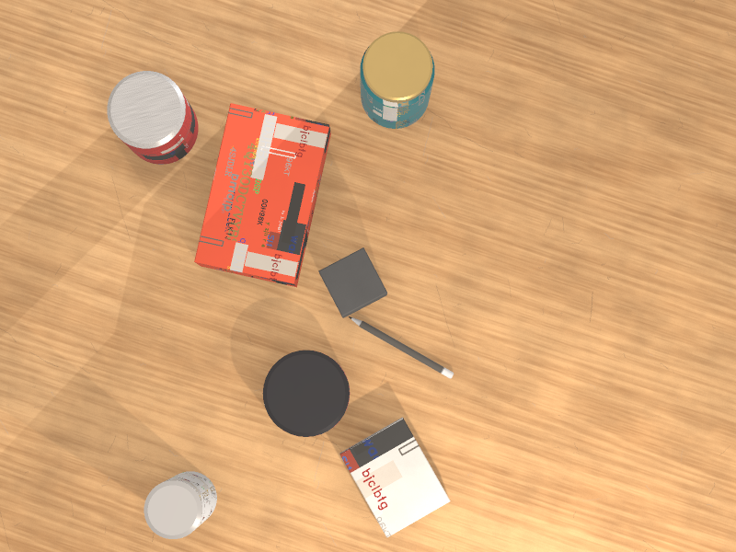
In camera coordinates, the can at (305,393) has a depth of one hundred forty centimetres.
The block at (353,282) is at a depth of one hundred thirty-nine centimetres.
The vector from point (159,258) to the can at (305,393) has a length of twenty centimetres.
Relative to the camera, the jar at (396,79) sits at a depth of one hundred thirty-one centimetres.
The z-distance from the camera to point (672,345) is one hundred forty-four centimetres.
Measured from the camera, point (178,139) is one hundred thirty-seven centimetres away.
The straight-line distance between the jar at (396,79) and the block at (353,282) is twenty-one centimetres.
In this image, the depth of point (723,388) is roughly one hundred forty-four centimetres.
